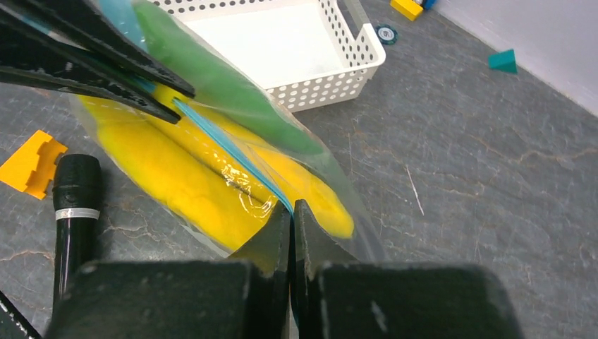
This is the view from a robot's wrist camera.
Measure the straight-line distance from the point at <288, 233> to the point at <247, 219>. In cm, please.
7.2 cm
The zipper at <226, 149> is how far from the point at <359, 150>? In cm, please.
29.0 cm
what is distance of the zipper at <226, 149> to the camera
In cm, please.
14.5 cm
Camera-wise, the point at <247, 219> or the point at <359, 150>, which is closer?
The point at <247, 219>
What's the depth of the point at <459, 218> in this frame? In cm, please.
39.1 cm
